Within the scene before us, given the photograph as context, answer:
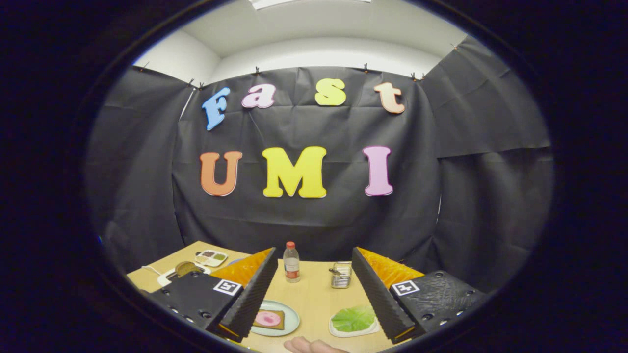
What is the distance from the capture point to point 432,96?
698mm

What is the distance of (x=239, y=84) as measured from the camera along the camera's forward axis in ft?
2.818

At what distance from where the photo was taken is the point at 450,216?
61.9 centimetres

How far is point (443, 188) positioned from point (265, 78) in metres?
1.432

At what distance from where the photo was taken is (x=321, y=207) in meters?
0.849

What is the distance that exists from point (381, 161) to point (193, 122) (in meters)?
1.378

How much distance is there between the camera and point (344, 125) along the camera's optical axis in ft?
2.768

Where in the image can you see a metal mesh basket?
[342, 278]

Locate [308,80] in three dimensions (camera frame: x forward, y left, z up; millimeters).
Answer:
(840, 65, 753)

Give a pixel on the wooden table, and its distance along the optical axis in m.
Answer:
(314, 296), 0.425 m

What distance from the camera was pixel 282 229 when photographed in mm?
846

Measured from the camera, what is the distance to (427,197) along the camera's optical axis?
0.774 meters

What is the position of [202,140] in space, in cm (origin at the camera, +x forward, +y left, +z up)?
(85.7, 81.6, 31.8)

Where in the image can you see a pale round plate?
[290,317]

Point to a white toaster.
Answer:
[169,275]

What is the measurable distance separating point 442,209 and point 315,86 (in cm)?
116.9

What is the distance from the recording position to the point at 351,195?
832 millimetres

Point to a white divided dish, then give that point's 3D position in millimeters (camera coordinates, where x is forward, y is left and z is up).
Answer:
(211,257), at (567, 552, -459)

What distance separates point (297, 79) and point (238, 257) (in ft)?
4.212

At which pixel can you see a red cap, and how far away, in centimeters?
[290,245], 50.7 centimeters
